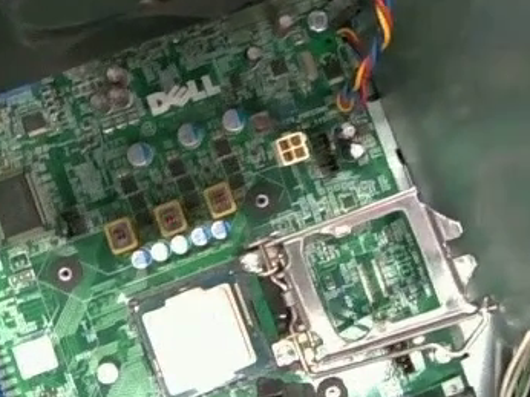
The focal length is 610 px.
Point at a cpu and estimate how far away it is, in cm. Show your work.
Position in the image: (196, 337)
Endpoints: (182, 293), (215, 387)
Span in pixels = √((215 − 182)² + (387 − 293)²) = 100 px
Physical span ≈ 3.5 cm
Depth = focal length × physical span ÷ span in pixels = 610 × 3.5 ÷ 100 = 21.4 cm
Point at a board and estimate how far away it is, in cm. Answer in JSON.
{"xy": [83, 232], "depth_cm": 21.7}
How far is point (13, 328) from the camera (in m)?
0.213
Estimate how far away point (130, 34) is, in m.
0.171
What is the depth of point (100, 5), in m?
0.133
